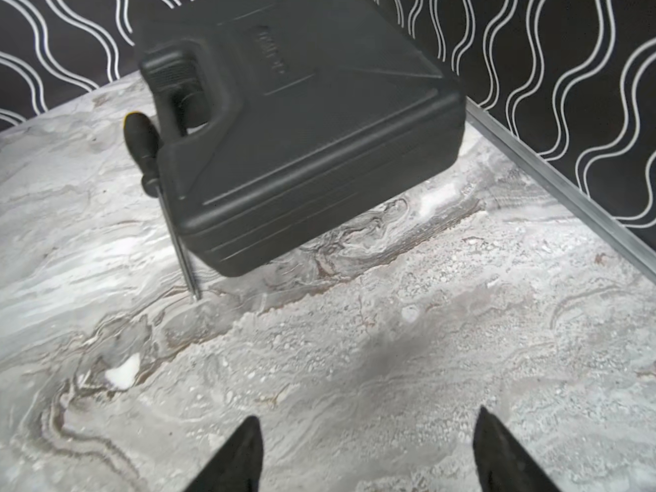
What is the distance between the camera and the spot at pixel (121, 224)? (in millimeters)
289 millimetres
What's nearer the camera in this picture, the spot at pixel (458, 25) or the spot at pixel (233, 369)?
the spot at pixel (233, 369)
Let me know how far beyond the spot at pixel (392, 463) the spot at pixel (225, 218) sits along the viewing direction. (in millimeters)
28 millimetres
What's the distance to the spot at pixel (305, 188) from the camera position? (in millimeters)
195 millimetres
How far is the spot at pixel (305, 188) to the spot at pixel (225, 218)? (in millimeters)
46 millimetres
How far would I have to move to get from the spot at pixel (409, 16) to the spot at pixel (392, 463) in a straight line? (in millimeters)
410 millimetres
